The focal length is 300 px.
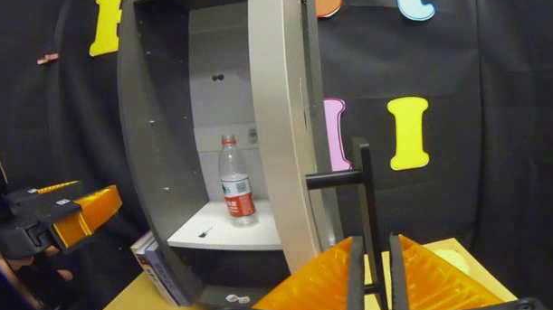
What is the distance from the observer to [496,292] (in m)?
0.51

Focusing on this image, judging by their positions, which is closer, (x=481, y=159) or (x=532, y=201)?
(x=532, y=201)

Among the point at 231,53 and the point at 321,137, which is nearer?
the point at 321,137

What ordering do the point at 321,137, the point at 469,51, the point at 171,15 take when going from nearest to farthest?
1. the point at 321,137
2. the point at 171,15
3. the point at 469,51

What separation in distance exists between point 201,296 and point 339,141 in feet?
2.21

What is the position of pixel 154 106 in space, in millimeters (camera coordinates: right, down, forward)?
(-245, -93, 530)

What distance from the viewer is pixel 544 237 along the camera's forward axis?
58.3cm

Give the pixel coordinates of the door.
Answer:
[279,45]

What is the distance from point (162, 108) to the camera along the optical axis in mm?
556

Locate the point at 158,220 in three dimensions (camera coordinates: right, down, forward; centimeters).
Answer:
(-22.4, 14.0, 49.9)

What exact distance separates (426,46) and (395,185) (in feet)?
1.86

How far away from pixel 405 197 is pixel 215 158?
26.77 inches

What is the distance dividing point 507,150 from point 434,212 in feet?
1.27

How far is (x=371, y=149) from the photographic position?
3.055 ft

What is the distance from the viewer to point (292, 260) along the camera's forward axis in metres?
0.14

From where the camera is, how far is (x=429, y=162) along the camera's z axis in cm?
91.7

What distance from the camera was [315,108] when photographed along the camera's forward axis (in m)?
0.41

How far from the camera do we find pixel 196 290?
0.57 m

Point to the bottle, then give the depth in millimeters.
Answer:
(233, 192), 538 millimeters
